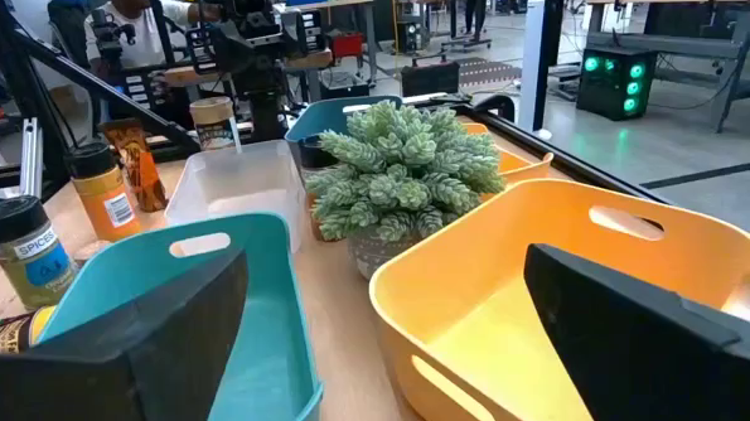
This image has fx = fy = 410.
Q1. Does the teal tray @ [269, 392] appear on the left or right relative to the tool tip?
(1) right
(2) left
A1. 2

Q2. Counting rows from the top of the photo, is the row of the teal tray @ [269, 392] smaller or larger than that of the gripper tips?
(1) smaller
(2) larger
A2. 2

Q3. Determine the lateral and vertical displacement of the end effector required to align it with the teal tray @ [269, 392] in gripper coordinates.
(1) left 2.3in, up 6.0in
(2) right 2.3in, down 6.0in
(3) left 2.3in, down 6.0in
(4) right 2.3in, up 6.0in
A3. 3

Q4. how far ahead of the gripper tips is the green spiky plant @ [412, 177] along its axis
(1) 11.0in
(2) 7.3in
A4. 2

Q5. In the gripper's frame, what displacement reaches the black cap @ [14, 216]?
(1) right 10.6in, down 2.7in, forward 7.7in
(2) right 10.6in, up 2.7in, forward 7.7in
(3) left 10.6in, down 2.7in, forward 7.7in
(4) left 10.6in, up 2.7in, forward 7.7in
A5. 3

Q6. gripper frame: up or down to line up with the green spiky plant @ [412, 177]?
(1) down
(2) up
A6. 1

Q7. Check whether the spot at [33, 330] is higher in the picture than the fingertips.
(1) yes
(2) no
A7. 2

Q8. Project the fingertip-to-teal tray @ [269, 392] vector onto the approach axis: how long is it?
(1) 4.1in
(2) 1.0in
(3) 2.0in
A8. 1

